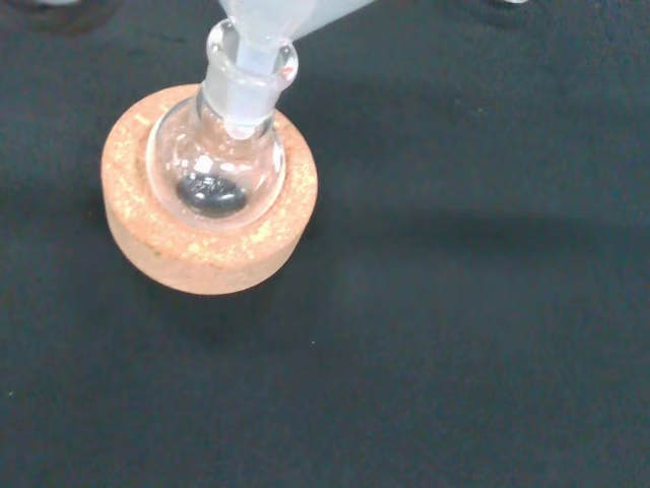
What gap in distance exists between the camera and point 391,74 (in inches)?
12.24

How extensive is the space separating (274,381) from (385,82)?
0.159 metres

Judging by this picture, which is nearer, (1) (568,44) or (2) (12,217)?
(2) (12,217)

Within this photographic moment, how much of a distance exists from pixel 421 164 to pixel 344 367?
0.351 feet

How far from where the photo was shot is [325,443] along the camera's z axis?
22.7 cm

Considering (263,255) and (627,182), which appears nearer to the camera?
(263,255)

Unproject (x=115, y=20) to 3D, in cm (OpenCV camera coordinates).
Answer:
(-9.5, -10.0, 28.0)

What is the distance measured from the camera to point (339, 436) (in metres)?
0.229

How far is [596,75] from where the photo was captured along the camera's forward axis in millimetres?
352

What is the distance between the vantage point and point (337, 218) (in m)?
0.268

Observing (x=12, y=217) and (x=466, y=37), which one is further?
(x=466, y=37)

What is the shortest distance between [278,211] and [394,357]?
2.98 inches

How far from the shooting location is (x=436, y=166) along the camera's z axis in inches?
11.59

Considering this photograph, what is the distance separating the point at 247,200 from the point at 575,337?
0.520 ft

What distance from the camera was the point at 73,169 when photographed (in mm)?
245

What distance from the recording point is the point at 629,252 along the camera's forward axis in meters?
0.304

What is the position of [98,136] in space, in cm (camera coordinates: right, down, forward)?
(-9.3, -4.4, 25.3)

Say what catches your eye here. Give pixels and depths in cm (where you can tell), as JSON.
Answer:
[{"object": "frosted funnel stem", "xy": [257, 36], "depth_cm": 16.6}, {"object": "cork ring", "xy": [203, 249]}, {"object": "flask bulb", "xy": [215, 164], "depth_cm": 21.0}]
